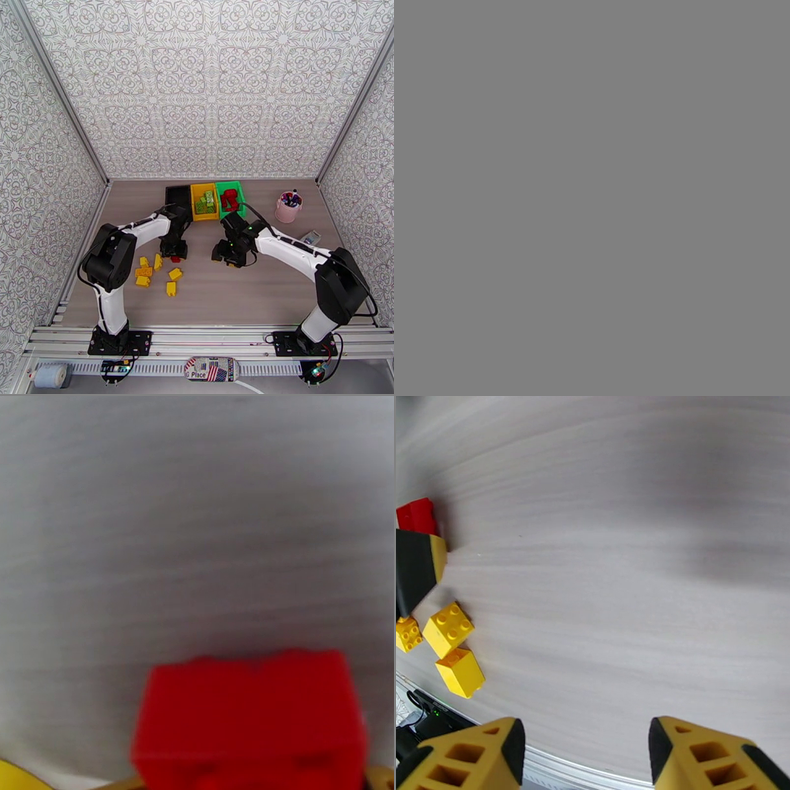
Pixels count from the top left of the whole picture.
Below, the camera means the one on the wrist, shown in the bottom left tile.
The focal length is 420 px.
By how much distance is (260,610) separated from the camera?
6.4 centimetres

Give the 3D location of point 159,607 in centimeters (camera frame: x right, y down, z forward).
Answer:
(-0.6, 0.2, 6.6)

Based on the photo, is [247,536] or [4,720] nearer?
[247,536]

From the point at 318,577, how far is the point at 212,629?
19 mm

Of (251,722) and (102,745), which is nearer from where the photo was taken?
(251,722)

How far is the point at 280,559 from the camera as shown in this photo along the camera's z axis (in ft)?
0.196

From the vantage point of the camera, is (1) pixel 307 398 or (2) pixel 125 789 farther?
(2) pixel 125 789

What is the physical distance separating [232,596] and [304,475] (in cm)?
2.1

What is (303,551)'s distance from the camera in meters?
0.059

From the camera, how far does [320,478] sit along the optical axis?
5.3 cm

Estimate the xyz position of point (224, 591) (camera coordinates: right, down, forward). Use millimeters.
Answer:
(4, 0, 63)

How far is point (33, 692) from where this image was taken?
0.080 meters

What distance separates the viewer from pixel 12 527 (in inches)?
2.39

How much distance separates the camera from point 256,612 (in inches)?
2.55

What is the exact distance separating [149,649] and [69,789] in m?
0.060

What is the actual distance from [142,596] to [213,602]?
1.1cm

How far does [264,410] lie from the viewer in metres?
0.049
